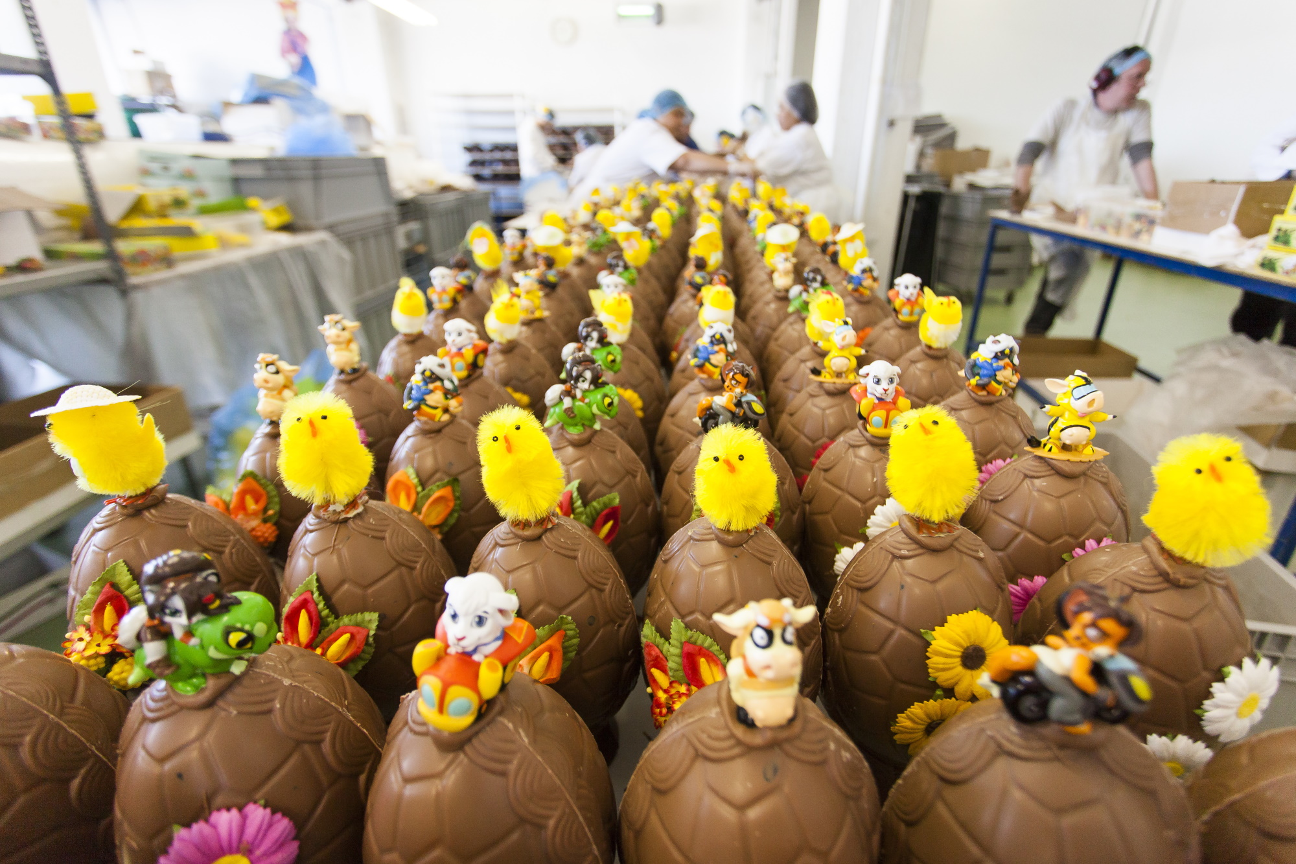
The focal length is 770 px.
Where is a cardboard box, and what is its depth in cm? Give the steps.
Pixel: (1073, 358)
Edges: (1021, 354), (1136, 362)
Size in the image = sqrt((1136 - 1021)^2 + (362 - 354)^2) = 115 px
True size: about 36.7 cm
Distance from the camera = focal length * true size / size in the image = 770 * 36.7 / 115 = 245.7 cm
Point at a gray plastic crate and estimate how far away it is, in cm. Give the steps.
Pixel: (319, 186)
Edges: (233, 177), (390, 194)
Size in the image = sqrt((390 - 233)^2 + (194 - 177)^2) = 158 px
True size: about 59.5 cm
Distance from the camera = focal length * true size / size in the image = 770 * 59.5 / 158 = 290.0 cm
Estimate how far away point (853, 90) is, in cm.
292.9
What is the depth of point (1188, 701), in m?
0.867
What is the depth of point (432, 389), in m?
1.219
